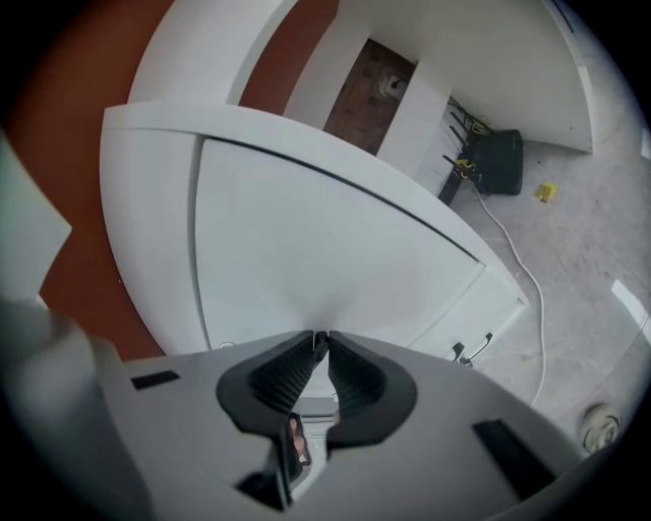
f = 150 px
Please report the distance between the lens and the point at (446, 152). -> 41.4 cm
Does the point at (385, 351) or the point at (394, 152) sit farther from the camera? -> The point at (394, 152)
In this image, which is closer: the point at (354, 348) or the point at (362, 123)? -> The point at (354, 348)
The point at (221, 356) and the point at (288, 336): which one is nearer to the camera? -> The point at (221, 356)
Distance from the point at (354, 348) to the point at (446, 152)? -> 71.2 cm
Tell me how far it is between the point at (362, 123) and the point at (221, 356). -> 66.2 cm
